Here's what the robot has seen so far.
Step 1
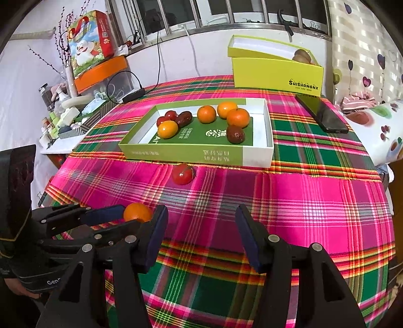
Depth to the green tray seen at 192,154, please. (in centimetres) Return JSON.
{"result_cm": 21.0}

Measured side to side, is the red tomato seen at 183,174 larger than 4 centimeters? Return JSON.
{"result": false}

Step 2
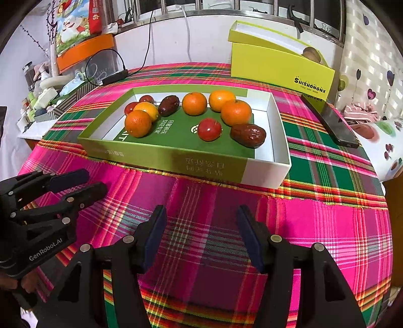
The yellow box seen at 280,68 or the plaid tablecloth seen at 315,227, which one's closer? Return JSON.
{"result": "plaid tablecloth"}

